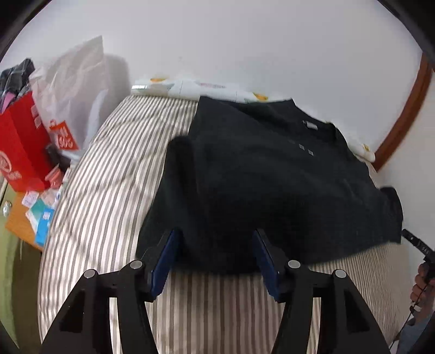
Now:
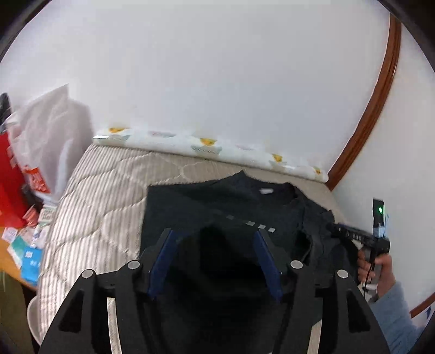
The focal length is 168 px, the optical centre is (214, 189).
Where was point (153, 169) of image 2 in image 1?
hidden
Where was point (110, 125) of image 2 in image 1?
[151, 76]
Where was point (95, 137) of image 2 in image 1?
[134, 88]
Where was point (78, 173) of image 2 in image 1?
[111, 121]
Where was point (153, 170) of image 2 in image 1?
hidden
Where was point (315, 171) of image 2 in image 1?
[364, 148]
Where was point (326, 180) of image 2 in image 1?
[373, 159]
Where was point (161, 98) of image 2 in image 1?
[210, 48]
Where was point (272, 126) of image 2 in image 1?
[326, 91]
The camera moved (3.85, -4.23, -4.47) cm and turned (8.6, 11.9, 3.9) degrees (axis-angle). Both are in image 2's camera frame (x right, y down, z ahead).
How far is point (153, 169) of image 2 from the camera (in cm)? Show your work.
Same point in image 1: hidden, so can't triangulate
Depth ~ 34.7 cm
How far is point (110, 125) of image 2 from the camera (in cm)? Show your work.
Same point in image 1: (151, 76)
Lens distortion: too large to triangulate
Depth ~ 35.6 cm
